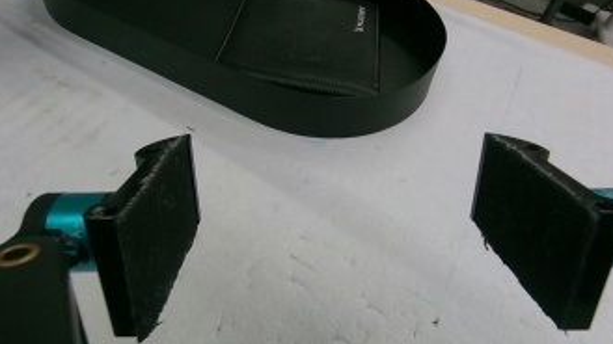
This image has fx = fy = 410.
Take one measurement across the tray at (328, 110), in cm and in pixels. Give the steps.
Real size ≈ 21.2 cm
Opposite edges: (107, 48), (444, 48)
Apparent size = 444 − 107 = 337 px
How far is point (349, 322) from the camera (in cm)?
16.3
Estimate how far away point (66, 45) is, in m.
0.254
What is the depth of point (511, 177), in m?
0.098
